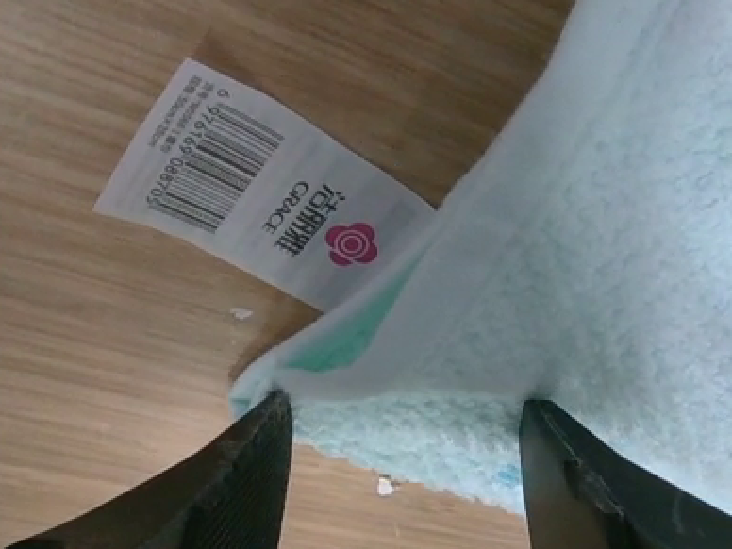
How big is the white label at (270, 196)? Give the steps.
Actual span ~ 4.6 cm
Opposite edges: (138, 131), (393, 258)
Span in pixels = sqrt((393 - 138)**2 + (258 - 131)**2) = 285 px
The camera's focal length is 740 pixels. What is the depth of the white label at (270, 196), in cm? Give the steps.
Distance from the camera = focal length * actual span / span in pixels = 740 * 4.6 / 285 = 11.9 cm
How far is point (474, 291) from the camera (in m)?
0.131
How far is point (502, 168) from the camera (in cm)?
11.9
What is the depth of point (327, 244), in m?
0.129
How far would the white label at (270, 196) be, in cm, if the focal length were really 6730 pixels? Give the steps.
Distance from the camera = focal length * actual span / span in pixels = 6730 * 4.6 / 285 = 108.6 cm
